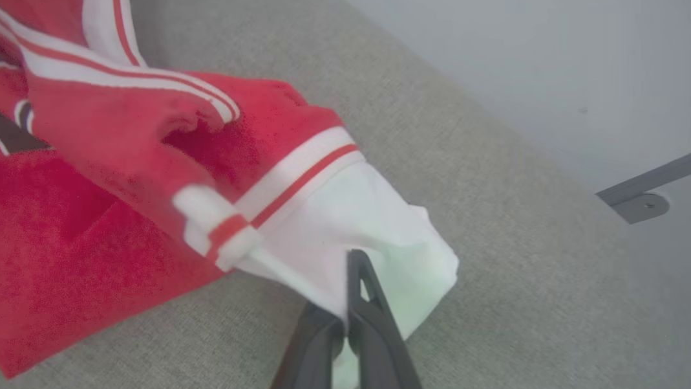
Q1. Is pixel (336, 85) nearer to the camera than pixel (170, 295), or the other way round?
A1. pixel (170, 295)

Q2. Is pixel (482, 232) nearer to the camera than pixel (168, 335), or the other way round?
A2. pixel (168, 335)

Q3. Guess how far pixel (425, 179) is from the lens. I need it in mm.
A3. 212 mm

